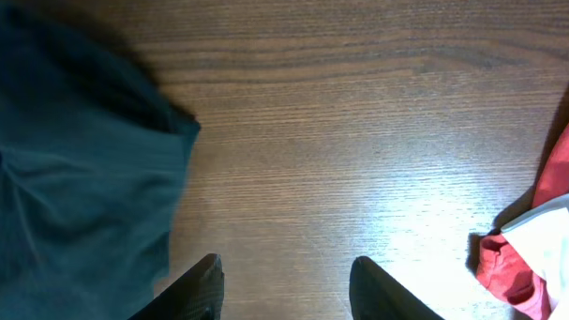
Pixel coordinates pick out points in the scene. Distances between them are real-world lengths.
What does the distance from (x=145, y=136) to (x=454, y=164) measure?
22.4 centimetres

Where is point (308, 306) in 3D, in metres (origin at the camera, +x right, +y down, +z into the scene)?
(0.021, 0.125, 0.258)

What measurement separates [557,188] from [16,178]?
0.401m

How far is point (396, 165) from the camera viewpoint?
22.2cm

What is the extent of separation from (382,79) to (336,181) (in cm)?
7.9

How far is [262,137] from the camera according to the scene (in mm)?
220

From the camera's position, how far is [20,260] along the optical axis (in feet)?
0.832

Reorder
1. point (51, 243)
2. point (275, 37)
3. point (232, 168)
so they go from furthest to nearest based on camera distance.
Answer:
point (51, 243) > point (232, 168) > point (275, 37)

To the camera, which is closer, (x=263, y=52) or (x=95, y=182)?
(x=263, y=52)

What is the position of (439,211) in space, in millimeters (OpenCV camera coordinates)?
(118, 39, 231)

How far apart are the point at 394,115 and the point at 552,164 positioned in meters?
0.117

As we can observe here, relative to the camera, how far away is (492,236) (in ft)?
0.761

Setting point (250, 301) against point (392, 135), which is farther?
point (250, 301)

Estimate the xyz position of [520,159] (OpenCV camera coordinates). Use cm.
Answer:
(17.2, -0.1, 21.8)

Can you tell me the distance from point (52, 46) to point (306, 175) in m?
0.197

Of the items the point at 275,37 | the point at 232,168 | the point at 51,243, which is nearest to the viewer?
the point at 275,37

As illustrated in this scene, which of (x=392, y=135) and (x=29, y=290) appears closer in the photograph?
(x=392, y=135)

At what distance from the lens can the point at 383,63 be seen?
0.668 feet

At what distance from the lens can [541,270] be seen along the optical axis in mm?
221

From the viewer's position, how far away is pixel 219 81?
0.210 metres

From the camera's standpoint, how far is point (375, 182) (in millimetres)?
227

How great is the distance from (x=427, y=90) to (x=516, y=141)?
7.6 cm

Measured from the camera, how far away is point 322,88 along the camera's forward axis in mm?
209
